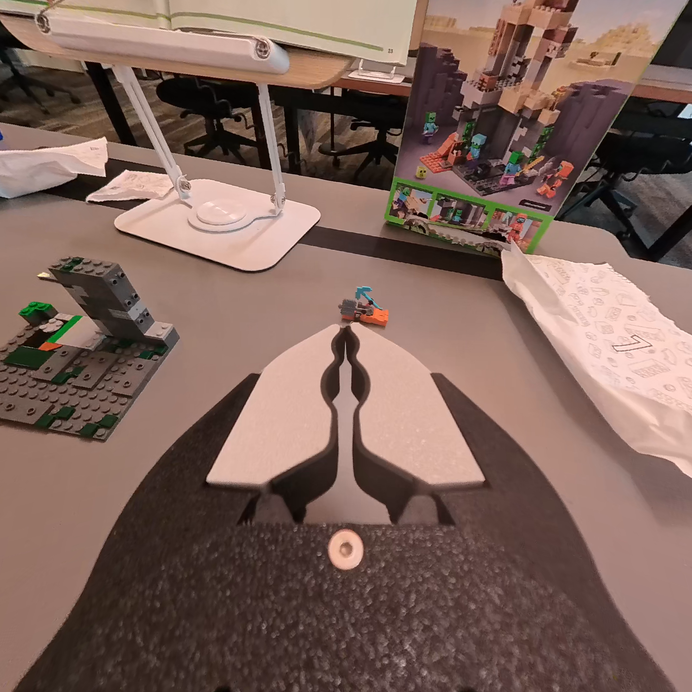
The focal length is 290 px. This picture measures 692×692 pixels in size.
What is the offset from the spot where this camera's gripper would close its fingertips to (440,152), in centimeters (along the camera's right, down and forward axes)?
(10.7, -21.0, 18.4)

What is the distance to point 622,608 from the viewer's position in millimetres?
160

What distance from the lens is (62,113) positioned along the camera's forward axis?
2.731 meters

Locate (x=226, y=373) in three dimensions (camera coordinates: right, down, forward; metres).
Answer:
(-0.099, 0.022, 0.239)

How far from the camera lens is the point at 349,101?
1.358m

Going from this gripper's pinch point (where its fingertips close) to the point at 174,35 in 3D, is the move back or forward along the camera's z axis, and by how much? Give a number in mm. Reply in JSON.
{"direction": "forward", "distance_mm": 86}

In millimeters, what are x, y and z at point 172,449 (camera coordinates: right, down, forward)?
(-42, 25, 71)

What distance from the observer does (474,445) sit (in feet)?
0.237

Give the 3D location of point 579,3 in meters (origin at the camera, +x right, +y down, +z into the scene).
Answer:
(0.183, -0.269, 0.228)

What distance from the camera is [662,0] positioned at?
0.212 m

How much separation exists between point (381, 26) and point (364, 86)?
1.278 m

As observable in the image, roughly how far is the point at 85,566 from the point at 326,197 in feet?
1.540

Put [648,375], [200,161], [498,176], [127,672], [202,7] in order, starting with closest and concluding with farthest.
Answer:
[127,672] → [202,7] → [648,375] → [498,176] → [200,161]

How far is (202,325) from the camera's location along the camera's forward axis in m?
0.270

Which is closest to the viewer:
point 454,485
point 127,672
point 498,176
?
point 127,672

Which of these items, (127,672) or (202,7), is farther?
(202,7)

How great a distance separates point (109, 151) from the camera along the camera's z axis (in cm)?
50.5

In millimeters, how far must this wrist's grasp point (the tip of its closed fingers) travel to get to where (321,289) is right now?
178

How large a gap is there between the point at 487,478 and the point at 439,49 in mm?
381

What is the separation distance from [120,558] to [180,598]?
0.055 feet

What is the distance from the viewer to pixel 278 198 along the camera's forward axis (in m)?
0.374

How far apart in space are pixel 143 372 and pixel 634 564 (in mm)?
352

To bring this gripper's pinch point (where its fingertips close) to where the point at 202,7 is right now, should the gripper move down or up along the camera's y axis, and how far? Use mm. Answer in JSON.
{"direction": "up", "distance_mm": 253}

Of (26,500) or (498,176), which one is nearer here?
(26,500)

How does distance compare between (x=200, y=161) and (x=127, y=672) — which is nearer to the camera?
(x=127, y=672)

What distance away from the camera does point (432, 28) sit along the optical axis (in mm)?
270

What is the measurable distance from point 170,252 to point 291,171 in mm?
1835
